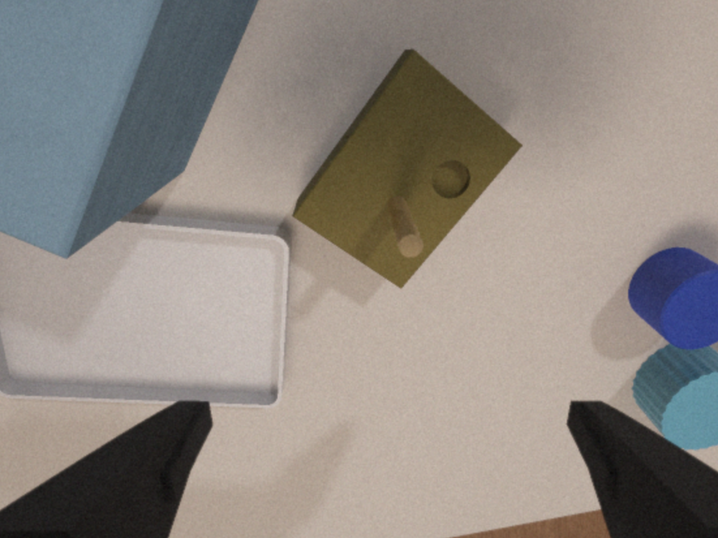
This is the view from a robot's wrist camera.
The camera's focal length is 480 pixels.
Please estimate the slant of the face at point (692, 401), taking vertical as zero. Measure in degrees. 90 deg
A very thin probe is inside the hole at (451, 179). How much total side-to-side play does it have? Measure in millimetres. 14 mm
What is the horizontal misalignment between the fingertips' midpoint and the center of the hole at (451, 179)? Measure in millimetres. 51 mm
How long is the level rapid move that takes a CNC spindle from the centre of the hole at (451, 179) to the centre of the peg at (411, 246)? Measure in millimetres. 22 mm
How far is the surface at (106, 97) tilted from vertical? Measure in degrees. 90 deg
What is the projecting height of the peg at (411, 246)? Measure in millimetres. 41 mm
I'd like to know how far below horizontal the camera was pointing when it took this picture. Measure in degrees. 66 deg
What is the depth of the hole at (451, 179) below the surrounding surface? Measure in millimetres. 4 mm
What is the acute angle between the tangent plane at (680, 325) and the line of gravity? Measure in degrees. 90 deg
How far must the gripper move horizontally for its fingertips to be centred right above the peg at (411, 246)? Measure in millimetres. 34 mm
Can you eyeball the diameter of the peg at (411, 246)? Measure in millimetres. 7 mm
